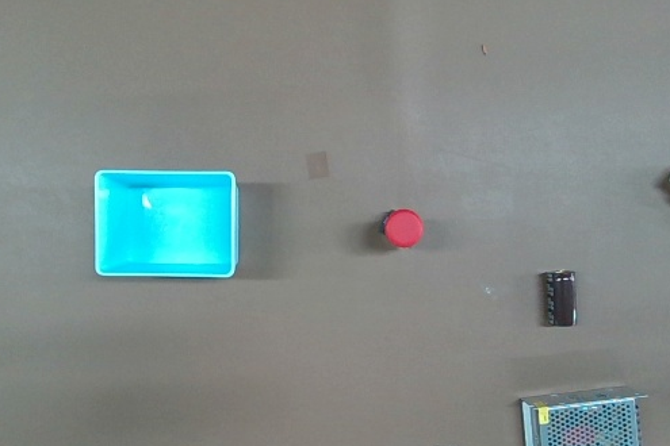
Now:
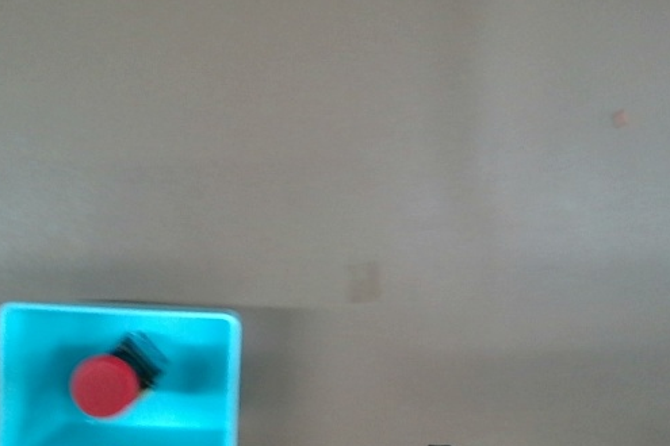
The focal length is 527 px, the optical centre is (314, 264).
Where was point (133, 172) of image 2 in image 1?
[169, 99]
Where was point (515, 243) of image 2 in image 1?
[417, 135]
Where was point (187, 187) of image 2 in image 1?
[203, 107]
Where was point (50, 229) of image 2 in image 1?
[119, 137]
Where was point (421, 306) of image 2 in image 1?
[357, 178]
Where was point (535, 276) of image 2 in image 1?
[432, 156]
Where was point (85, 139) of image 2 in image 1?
[139, 80]
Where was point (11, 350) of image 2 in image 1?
[102, 200]
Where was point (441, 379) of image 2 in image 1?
[373, 226]
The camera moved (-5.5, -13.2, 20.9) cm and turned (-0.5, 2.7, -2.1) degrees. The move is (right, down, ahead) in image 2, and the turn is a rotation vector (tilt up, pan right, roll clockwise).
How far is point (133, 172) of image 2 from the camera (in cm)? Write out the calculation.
Same point in image 1: (169, 99)
Lens distortion: small
Corrected for the turn = (169, 99) rotated by (0.5, -2.7, 2.1) degrees = (148, 86)
Shift in y = 86 - 172 = -86 px
Pixels from centre = 86 - 264 = -178 px
Depth = (focal length * move down - pixels from centre * move ahead) / shift = (527 * (-13.2) - (-178) * 20.9) / (-86) = (-6956.4 - (-3720.2)) / (-86) = -3236.2 / (-86) = 37.6 cm
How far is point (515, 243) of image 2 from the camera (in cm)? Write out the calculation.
Same point in image 1: (417, 135)
Lens distortion: small
Corrected for the turn = (417, 135) rotated by (0.5, -2.7, 2.1) degrees = (396, 135)
Shift in x = 396 - 515 = -119 px
Pixels from centre = 396 - 314 = 82 px
Depth = (focal length * move right - pixels from centre * move ahead) / shift = (527 * (-5.5) - 82 * 20.9) / (-119) = (-2898.5 - 1713.8) / (-119) = -4612.3 / (-119) = 38.8 cm
